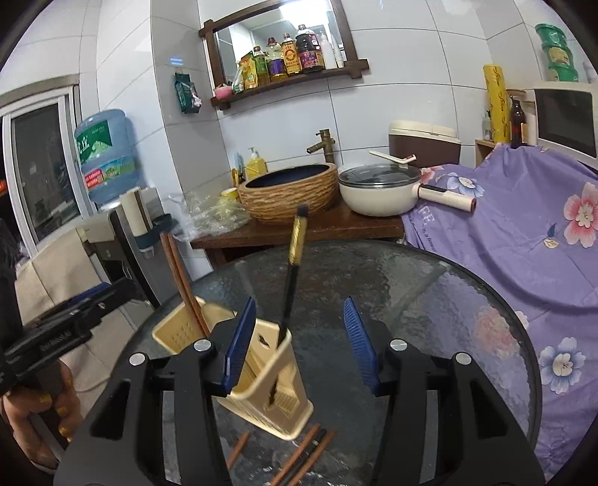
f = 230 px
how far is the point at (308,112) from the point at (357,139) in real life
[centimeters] That's roughly 26.1cm.
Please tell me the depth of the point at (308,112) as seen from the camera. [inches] It's about 37.7in away.
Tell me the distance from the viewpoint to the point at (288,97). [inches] About 37.0in.
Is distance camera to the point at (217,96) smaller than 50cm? no
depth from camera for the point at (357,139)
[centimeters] 96.8cm or so.
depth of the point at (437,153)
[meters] The depth is 0.689m.
